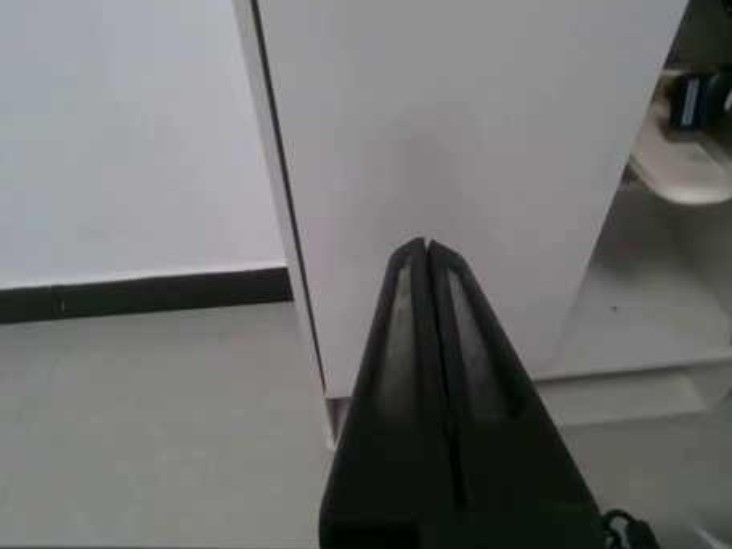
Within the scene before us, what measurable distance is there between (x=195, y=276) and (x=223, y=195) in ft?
0.380

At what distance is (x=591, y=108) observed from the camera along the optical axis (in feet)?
0.856

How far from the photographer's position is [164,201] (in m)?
0.540

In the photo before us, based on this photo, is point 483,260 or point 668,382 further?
point 668,382

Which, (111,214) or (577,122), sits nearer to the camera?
(577,122)

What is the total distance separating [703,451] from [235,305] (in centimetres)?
53.7

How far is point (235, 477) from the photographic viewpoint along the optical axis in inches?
20.22

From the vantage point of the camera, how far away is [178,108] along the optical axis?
0.475 metres

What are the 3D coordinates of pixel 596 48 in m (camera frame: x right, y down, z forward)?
(0.107, -0.105, 0.240)

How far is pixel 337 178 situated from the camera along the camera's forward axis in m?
0.278

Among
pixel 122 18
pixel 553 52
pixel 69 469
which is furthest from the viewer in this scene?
pixel 69 469

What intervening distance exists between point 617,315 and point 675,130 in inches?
7.65

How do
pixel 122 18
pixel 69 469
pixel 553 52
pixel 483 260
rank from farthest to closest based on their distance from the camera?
pixel 69 469, pixel 122 18, pixel 483 260, pixel 553 52

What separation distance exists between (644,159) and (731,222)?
19.5 centimetres

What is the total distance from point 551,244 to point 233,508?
38.2 centimetres

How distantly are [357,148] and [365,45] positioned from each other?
0.169 feet

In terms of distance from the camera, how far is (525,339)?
40.1cm

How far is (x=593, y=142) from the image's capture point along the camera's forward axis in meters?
0.276

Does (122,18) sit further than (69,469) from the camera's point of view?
No

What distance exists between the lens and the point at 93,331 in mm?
623

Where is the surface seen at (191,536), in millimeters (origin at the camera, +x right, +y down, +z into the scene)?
(-161, 242, 482)

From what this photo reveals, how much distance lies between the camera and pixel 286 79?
9.36 inches

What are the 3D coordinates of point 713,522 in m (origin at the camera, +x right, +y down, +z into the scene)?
(0.330, 0.236, 0.479)
